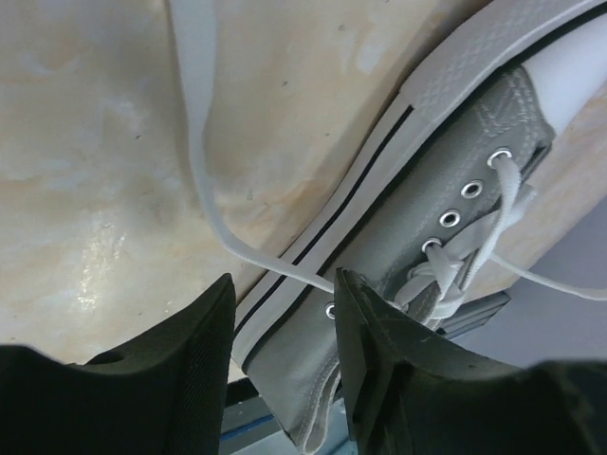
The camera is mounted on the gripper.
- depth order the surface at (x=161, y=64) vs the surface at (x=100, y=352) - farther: The surface at (x=100, y=352)
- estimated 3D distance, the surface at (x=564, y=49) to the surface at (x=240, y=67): 5 inches
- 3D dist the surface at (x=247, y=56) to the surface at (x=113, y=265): 4 inches
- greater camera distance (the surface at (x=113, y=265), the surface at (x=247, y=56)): The surface at (x=113, y=265)
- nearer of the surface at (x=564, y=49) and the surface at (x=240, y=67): The surface at (x=240, y=67)
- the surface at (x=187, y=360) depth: 3 inches
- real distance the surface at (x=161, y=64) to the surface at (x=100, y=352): 6 inches
